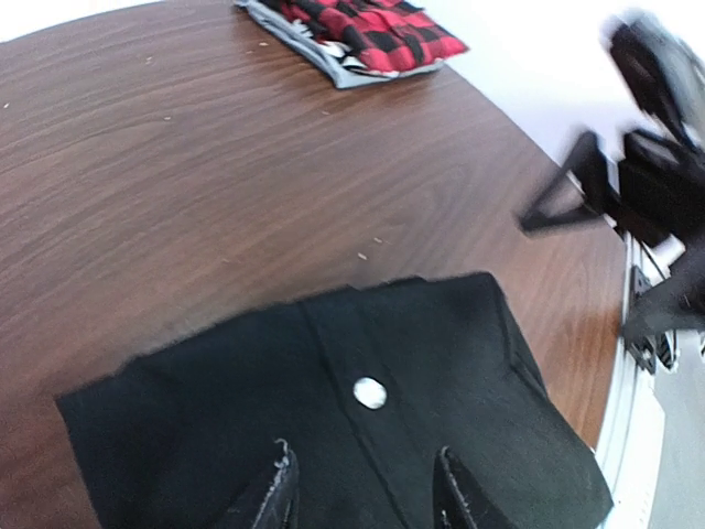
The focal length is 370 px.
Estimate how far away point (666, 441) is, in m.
0.325
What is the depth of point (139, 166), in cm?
21.8
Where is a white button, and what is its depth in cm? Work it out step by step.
Location: (370, 393)
Opposite edges: (364, 404), (376, 380)
Size in pixels = √((376 - 364)² + (404 - 380)²) = 27 px
Physical size ≈ 1.3 cm
Depth = focal length × physical size / size in pixels = 370 × 1.3 / 27 = 17.8 cm
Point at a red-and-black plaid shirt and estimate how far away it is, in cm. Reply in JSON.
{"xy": [390, 33], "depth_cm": 38.8}
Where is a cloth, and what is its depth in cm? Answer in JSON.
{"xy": [172, 434], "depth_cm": 12.1}
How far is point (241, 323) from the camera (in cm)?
15.7
